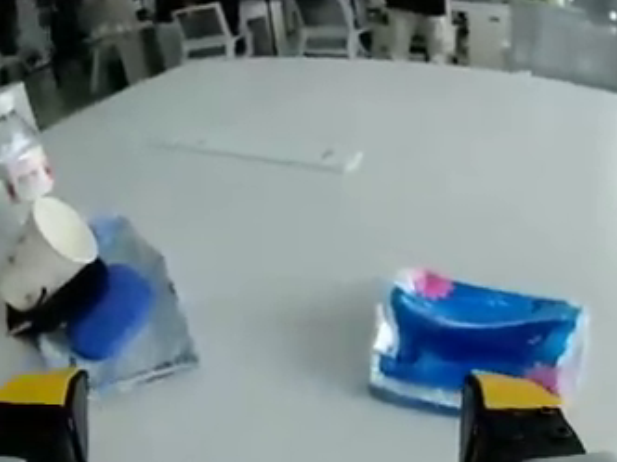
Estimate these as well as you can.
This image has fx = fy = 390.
[request] If you stretched a string from the surface at (54, 8) straight to the blue packet located at (478, 340), how long would it be?
Options: 31070 millimetres | 9745 millimetres | 17400 millimetres | 5457 millimetres
[reply] 5457 millimetres
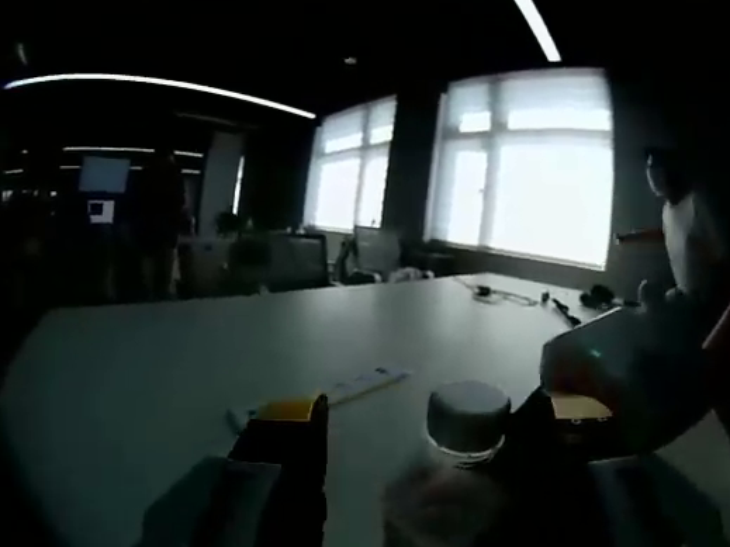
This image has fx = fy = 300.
[request] If you stretched a string from the surface at (554, 220) straight to the cap located at (469, 416), how long would it be?
Options: 2465 millimetres | 1289 millimetres
[reply] 2465 millimetres
